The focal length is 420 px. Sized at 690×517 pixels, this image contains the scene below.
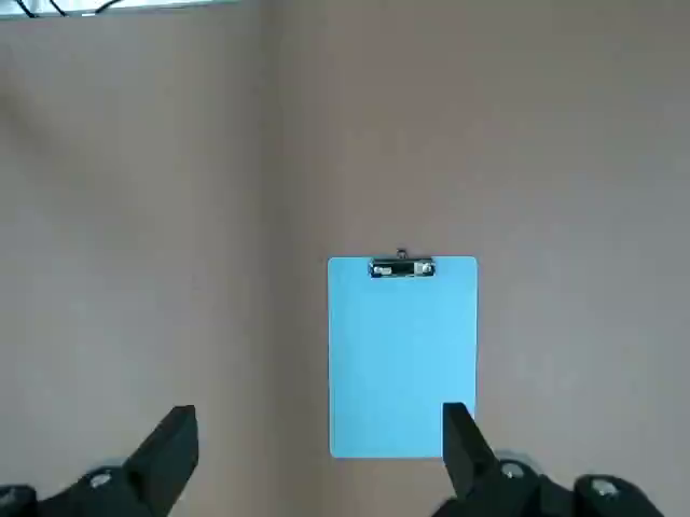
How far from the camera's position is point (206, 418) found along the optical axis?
2.078ft

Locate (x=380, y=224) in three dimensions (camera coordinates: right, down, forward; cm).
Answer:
(4.9, -5.3, 61.6)

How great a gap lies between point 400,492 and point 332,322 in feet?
0.93

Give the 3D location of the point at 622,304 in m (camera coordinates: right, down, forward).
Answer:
(0.413, 0.066, 0.619)

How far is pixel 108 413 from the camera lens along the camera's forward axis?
63.3cm

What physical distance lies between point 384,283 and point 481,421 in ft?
0.85

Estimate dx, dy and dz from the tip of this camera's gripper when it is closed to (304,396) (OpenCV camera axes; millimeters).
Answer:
(-55, 153, 477)

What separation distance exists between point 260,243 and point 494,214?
13.69 inches

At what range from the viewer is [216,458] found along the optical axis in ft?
2.09

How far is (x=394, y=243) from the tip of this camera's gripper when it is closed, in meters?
0.48

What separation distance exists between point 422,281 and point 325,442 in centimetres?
28.6

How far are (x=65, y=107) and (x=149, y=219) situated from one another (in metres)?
0.20

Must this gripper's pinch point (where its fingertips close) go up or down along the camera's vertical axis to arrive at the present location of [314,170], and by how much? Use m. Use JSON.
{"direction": "up", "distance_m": 0.186}

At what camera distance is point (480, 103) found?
60.2 cm

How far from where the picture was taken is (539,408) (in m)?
0.63

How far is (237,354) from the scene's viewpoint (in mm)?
629

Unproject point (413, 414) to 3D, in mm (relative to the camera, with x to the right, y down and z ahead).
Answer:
(102, 234, 633)

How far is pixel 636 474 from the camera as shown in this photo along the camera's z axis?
2.065 ft

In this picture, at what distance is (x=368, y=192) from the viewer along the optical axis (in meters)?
0.61

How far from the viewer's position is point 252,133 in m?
0.61

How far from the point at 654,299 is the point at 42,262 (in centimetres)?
91.9

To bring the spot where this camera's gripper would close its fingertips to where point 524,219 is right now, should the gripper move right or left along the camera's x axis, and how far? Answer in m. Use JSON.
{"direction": "right", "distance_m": 0.271}
